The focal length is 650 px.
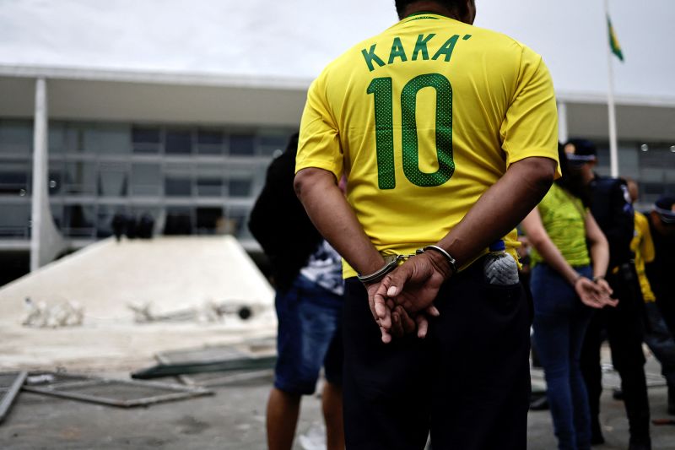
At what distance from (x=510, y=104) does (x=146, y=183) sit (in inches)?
1288

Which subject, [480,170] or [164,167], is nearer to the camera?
[480,170]

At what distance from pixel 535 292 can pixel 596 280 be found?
0.32 metres

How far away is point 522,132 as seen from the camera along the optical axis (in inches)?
60.9

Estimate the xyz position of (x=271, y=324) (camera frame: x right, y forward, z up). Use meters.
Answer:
(-1.37, 13.42, -2.06)

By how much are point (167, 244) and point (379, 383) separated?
26380 millimetres

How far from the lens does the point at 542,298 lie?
313cm

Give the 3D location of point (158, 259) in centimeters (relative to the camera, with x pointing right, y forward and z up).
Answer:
(-627, 2267, -121)

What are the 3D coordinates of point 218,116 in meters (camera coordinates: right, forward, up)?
(-6.03, 32.97, 5.49)

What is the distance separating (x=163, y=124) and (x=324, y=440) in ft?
102

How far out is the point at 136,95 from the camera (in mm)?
31234

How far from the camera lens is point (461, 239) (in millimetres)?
1494

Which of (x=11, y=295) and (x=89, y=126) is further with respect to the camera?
(x=89, y=126)

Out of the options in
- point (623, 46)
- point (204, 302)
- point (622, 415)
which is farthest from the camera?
point (623, 46)

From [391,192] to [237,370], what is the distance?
5262 millimetres

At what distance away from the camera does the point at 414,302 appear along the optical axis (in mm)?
1493

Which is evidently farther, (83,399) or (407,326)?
(83,399)

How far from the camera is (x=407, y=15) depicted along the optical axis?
1761mm

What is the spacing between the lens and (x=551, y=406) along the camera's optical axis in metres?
3.04

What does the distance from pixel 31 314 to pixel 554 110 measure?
529 inches

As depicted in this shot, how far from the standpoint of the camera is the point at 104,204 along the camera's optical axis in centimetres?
3212

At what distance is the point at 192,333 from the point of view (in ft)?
38.8

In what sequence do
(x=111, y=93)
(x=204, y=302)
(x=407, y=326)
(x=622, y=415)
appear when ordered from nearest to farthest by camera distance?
(x=407, y=326), (x=622, y=415), (x=204, y=302), (x=111, y=93)
